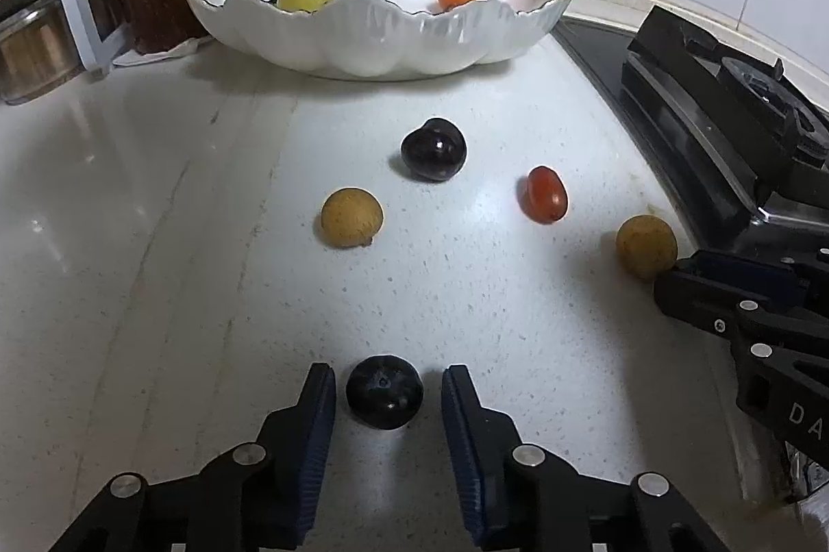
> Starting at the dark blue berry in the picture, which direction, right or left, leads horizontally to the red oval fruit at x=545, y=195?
right
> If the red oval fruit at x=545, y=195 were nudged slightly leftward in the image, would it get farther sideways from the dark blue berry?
no
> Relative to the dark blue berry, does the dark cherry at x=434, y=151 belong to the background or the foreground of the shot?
the background
